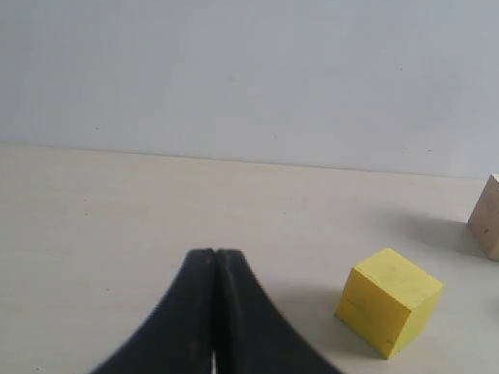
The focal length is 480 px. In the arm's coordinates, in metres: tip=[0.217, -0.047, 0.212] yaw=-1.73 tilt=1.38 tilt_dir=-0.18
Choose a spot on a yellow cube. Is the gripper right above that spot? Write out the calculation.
Yellow cube: at (389, 301)
Where the gripper would land: below the picture
Gap right in the picture ~ 0.178 m
Gap up in the picture ~ 0.199 m
Picture right, in the arm's axes = (cos(yaw), sin(yaw)) = (cos(-1.73), sin(-1.73)) = (-0.159, -0.987)
Picture up, in the arm's axes = (-sin(yaw), cos(yaw)) = (0.987, -0.159)
Move = gap right * picture right + gap up * picture up = 0.178 * (-0.159, -0.987) + 0.199 * (0.987, -0.159) = (0.168, -0.207) m
Target = tip + move = (0.217, -0.047) + (0.168, -0.207) = (0.385, -0.254) m
Length of the move = sqrt(0.168**2 + (-0.207)**2) = 0.267 m
Lined up (within 0.02 m)? 0.267 >= 0.02, so no
